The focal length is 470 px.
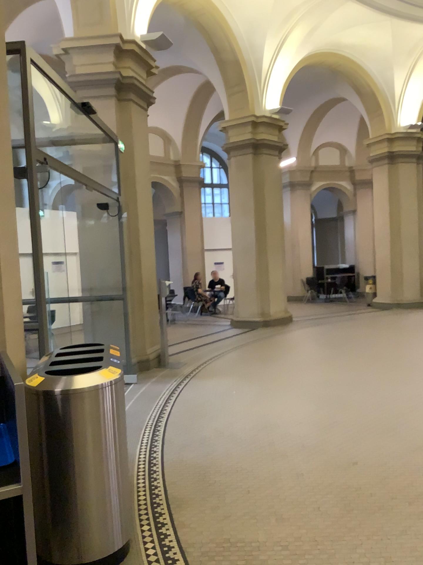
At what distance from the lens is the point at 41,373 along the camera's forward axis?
2.65 m

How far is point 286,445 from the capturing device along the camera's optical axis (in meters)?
3.88

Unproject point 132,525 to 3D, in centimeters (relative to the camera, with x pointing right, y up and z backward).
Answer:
(-43, -131, -254)

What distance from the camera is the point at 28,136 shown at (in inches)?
120

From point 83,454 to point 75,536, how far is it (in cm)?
40

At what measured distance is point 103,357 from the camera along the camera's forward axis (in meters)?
3.11

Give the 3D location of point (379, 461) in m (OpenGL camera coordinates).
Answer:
(1.24, -1.34, -3.51)

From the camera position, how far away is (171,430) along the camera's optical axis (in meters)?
4.35

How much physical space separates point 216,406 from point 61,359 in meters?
2.40

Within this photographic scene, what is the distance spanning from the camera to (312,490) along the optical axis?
123 inches

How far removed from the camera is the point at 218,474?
3418 millimetres

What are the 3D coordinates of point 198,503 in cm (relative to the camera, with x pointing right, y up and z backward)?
(-9, -142, -303)

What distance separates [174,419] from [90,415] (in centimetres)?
238

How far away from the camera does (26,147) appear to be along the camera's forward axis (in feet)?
10.0

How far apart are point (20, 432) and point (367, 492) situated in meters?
2.36

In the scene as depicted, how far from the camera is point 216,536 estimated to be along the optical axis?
2.67 meters
